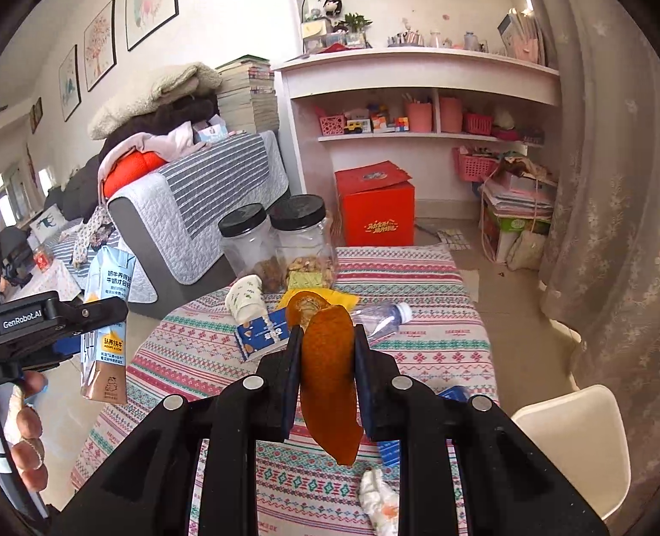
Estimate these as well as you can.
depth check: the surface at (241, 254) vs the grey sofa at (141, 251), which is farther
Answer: Depth comparison of the surface at (241, 254) and the grey sofa at (141, 251): the farther is the grey sofa at (141, 251).
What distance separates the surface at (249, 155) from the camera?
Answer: The camera is separated from the surface at (249, 155) by 85.4 centimeters.
